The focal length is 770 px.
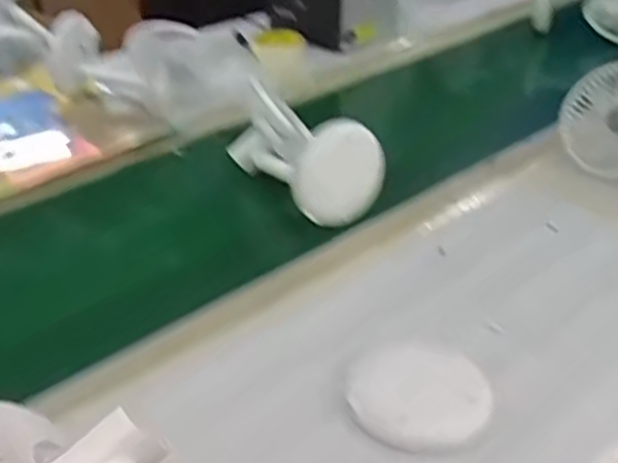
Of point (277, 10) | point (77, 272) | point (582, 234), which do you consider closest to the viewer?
point (77, 272)

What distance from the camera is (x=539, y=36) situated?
1.39 metres

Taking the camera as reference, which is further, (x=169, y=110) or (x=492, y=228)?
(x=169, y=110)

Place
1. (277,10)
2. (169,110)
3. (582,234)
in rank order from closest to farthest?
(582,234)
(169,110)
(277,10)

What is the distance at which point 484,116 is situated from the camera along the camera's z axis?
4.403 feet

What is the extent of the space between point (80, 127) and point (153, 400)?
555mm

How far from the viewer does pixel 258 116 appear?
0.88 meters

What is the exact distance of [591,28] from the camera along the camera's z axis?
4.378 ft

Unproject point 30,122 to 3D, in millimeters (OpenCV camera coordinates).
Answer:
(-377, -147, 1028)

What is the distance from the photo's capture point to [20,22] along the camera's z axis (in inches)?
52.01

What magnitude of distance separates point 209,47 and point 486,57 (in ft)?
1.99

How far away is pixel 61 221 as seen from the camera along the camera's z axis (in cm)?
82.4

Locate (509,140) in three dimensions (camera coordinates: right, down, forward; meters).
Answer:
(0.337, -0.153, 1.294)

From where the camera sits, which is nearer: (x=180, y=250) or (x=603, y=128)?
(x=180, y=250)

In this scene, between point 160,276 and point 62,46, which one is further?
point 62,46

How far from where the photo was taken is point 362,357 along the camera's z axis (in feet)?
2.09

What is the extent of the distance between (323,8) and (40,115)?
0.47m

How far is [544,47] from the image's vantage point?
1.36 m

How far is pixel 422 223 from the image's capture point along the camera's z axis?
0.81m

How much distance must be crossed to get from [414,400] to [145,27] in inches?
27.58

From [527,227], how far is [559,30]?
69.0 centimetres

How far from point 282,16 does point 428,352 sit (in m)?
0.84

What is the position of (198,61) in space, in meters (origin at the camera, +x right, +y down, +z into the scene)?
(-0.154, -0.237, 1.062)
